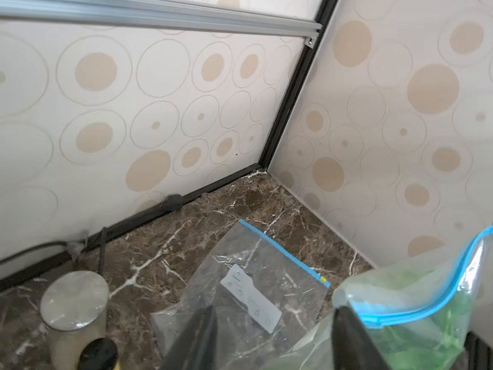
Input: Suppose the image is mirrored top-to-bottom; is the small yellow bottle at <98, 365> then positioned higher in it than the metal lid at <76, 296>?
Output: yes
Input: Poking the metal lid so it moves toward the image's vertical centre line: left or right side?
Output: left
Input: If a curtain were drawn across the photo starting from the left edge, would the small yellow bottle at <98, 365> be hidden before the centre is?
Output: yes
